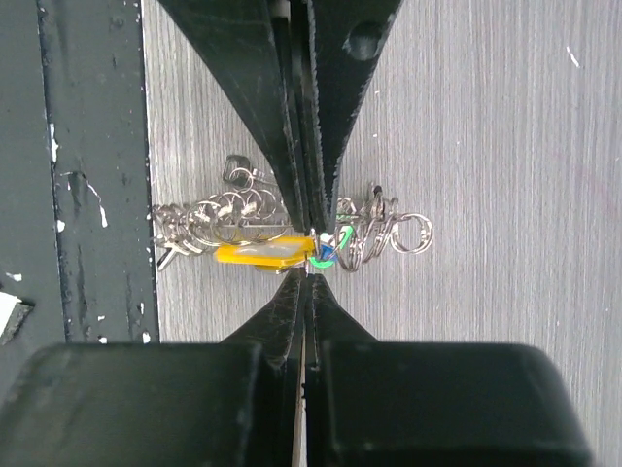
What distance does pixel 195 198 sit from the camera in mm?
276

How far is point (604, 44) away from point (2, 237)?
1.719 ft

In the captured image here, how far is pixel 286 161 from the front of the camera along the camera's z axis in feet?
0.36

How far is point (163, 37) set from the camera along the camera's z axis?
26.1 cm

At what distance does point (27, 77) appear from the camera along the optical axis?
241 mm

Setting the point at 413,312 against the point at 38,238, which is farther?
the point at 413,312

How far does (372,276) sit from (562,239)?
19.9cm

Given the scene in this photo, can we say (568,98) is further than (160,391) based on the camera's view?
Yes

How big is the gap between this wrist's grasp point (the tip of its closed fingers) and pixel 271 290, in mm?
153

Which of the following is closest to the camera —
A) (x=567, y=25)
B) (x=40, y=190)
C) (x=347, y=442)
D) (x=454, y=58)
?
(x=347, y=442)

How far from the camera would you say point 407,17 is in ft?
1.00

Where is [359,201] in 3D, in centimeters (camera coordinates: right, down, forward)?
(3.8, -2.5, 30.9)

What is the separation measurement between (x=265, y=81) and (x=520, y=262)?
0.34 meters

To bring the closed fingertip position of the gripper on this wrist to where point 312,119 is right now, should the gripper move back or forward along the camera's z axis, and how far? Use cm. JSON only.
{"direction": "back", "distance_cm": 5.4}

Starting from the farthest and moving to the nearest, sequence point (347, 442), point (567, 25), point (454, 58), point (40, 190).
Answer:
point (567, 25) → point (454, 58) → point (40, 190) → point (347, 442)

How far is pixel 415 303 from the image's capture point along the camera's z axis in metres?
0.33

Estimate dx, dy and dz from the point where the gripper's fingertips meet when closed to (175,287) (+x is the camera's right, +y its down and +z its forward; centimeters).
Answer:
(-9.8, 2.2, 12.9)

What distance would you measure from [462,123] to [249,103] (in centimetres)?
28.3

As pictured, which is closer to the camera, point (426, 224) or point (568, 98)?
point (426, 224)

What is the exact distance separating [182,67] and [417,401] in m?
0.29

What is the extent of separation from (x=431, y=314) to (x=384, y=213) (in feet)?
0.33

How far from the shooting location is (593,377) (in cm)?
39.1

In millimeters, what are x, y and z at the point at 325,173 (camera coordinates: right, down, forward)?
(4, -18, 113)

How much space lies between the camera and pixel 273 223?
290 millimetres

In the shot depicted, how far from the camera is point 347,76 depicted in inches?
3.35

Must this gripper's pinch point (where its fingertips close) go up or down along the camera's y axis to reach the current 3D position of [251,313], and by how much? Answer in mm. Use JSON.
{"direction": "down", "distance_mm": 44}

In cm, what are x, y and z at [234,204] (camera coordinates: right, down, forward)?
(-5.8, -2.1, 28.2)
